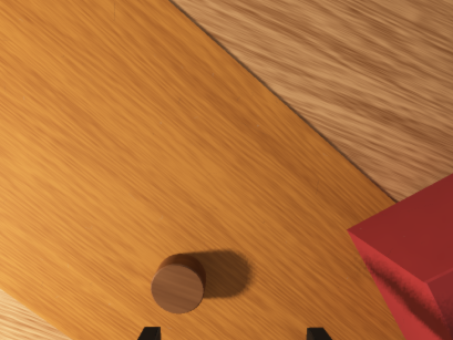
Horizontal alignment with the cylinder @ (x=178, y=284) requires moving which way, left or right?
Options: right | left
left
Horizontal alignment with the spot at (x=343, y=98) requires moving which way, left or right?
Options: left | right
right
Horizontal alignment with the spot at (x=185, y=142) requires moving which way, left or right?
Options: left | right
left
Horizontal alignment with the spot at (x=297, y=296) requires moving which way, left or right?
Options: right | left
right
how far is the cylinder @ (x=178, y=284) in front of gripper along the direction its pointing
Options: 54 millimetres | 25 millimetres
54 millimetres
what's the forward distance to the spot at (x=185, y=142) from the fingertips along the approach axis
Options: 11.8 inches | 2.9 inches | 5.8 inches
2.9 inches
